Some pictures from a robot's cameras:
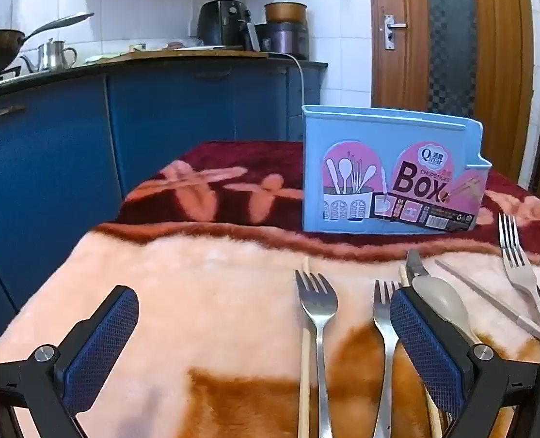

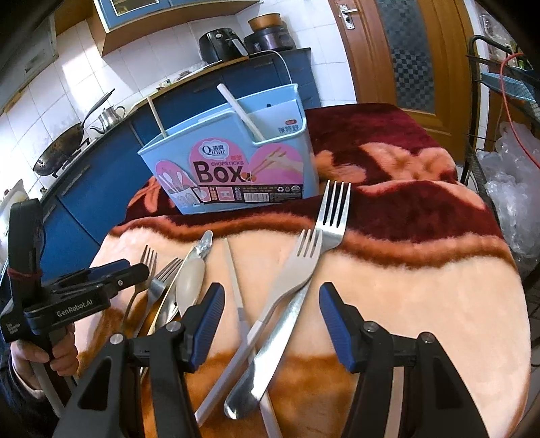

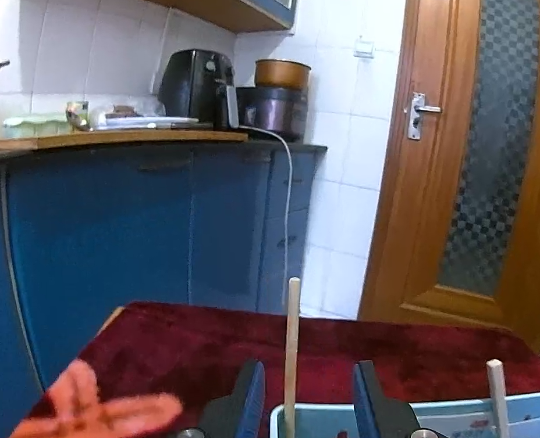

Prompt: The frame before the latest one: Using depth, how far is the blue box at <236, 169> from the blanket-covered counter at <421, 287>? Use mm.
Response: 184 millimetres.

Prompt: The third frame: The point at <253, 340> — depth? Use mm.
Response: 371 millimetres.

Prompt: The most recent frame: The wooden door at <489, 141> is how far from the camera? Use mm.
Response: 1128 millimetres.

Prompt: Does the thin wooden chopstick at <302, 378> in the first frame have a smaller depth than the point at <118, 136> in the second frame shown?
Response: Yes.

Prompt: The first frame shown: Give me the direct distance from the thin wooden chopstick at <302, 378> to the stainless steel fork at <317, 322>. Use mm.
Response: 33 millimetres.

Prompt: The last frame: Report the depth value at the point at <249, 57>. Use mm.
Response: 1599 millimetres.

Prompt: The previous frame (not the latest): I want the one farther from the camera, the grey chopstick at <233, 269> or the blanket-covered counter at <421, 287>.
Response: The grey chopstick.

